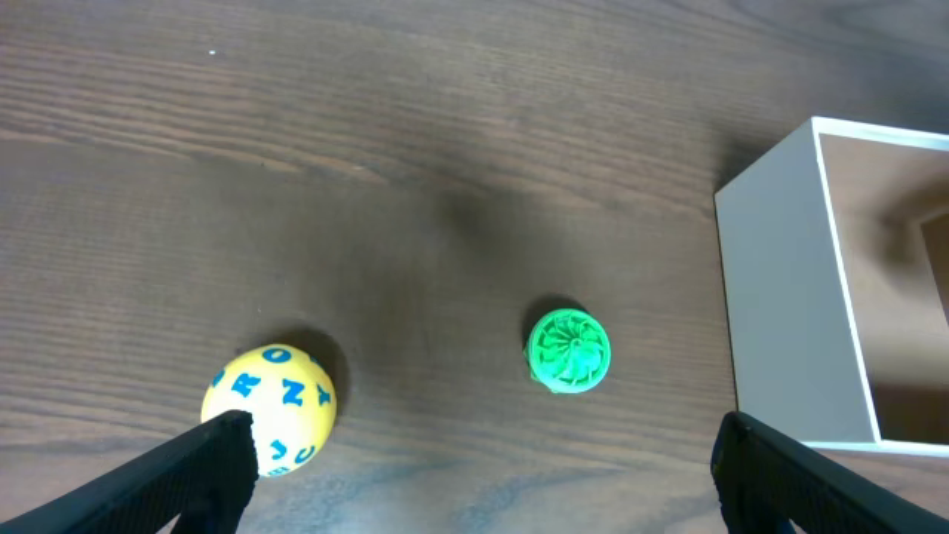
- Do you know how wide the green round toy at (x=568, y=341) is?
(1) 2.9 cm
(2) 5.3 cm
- (2) 5.3 cm
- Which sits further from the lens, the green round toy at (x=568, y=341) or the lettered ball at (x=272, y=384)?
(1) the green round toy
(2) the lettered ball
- (1) the green round toy
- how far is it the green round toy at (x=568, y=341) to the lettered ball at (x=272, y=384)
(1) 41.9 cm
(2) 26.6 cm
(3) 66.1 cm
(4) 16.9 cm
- (4) 16.9 cm
